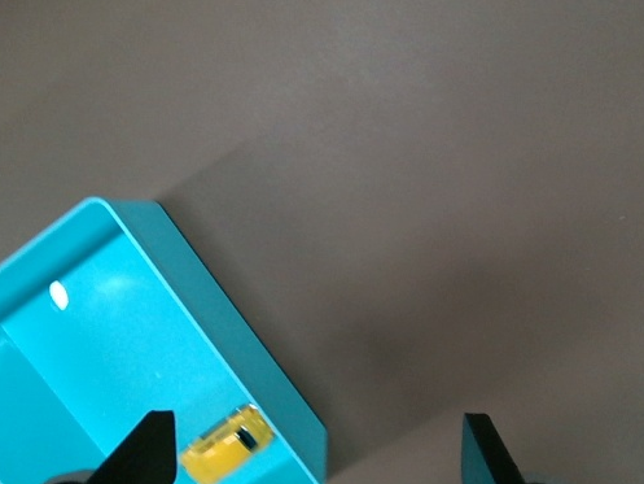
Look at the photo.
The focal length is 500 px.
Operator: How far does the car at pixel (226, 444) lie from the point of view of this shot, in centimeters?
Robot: 50.3 centimeters
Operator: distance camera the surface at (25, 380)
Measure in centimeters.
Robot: 53.2 centimeters
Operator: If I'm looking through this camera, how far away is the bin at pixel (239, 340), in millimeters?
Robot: 470 millimeters
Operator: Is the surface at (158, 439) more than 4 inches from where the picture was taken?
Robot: yes
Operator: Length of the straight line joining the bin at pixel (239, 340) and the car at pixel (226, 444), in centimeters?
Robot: 11.5 centimeters
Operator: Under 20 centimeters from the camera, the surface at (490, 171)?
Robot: no
